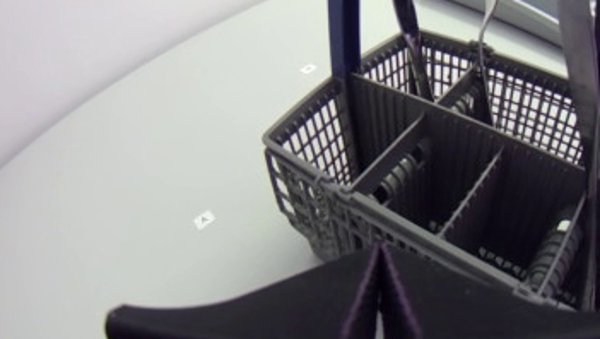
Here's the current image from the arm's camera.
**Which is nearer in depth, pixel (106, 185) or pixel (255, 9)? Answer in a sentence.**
In the comparison between pixel (106, 185) and pixel (255, 9), the closer to the camera is pixel (106, 185).

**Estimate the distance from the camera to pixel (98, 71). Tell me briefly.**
The camera's distance to pixel (98, 71) comes out to 57.2 cm.

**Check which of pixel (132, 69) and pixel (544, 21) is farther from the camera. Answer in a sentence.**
Comparing pixel (544, 21) and pixel (132, 69), the more distant object is pixel (132, 69).

